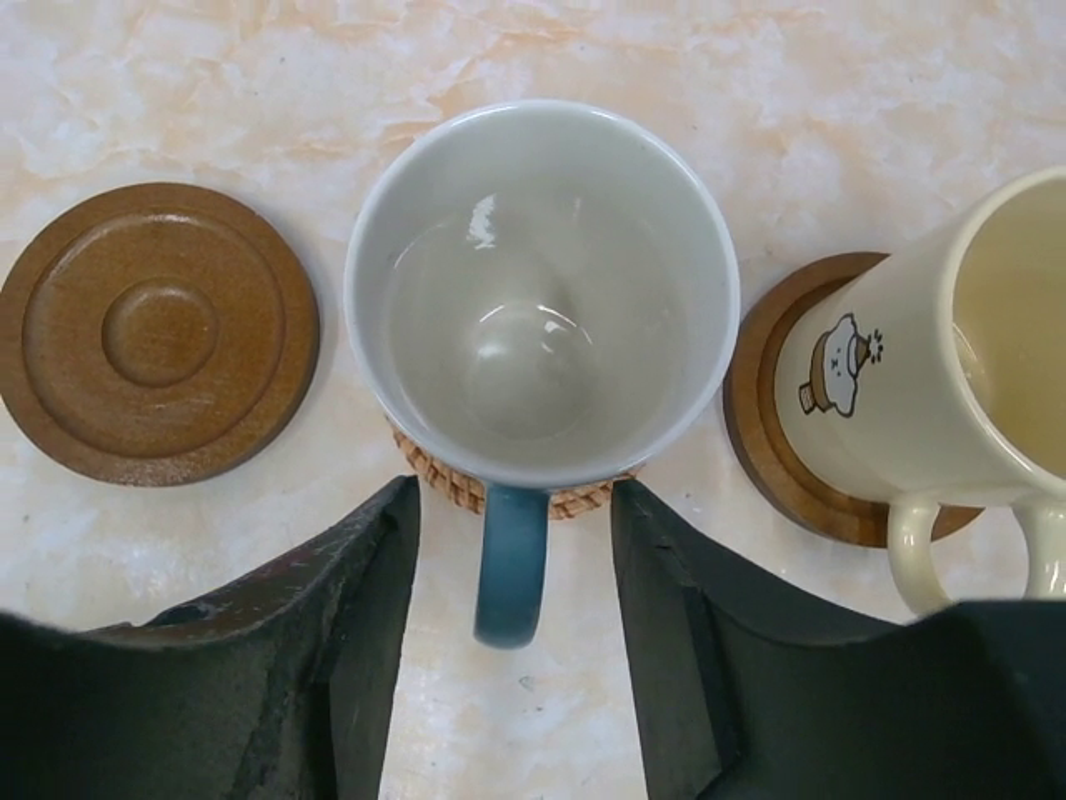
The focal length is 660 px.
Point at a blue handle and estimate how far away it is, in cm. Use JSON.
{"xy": [517, 512], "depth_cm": 13.3}
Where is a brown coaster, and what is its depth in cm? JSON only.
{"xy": [160, 312], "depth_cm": 23.2}
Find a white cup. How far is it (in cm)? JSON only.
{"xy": [523, 259], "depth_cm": 17.0}
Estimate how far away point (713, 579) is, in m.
0.089
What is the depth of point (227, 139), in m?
0.251
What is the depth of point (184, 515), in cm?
22.9
